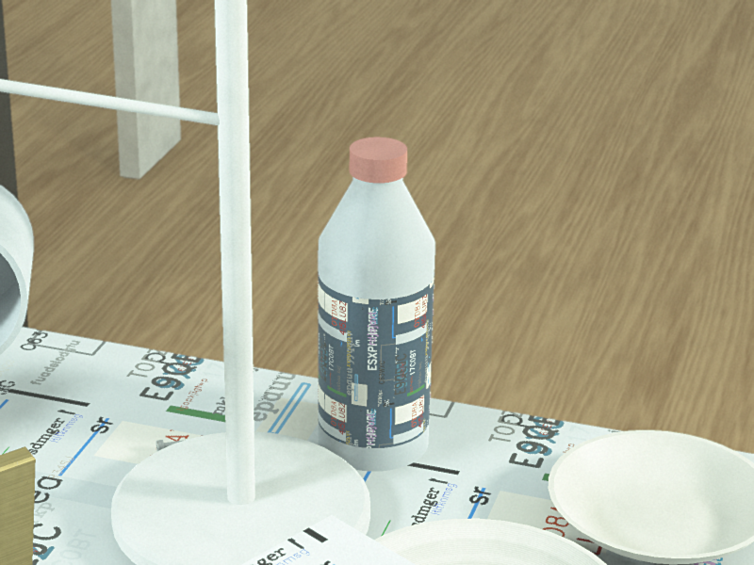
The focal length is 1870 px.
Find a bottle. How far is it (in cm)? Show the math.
Position in the image: (375, 315)
Opposite edges: (371, 471), (379, 138)
Apparent size = √((379 − 371)² + (471 − 138)²) = 333 px
True size ≈ 18.5 cm
Depth = focal length × true size / apparent size = 1870 × 18.5 / 333 = 103.9 cm
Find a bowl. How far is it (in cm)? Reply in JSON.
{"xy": [657, 495], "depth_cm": 100.3}
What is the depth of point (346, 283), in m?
0.978
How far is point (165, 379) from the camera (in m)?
1.112
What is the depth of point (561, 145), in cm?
296.4
